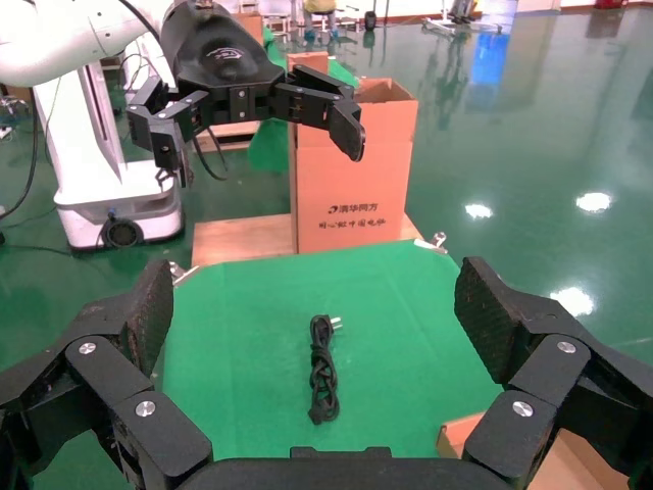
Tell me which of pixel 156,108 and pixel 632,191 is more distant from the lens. Pixel 632,191 is deeper.
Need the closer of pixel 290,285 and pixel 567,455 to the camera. That would be pixel 567,455.
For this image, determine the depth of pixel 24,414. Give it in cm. Depth: 8.4 cm.
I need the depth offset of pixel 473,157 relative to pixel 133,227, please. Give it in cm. Something like 79.1 cm.
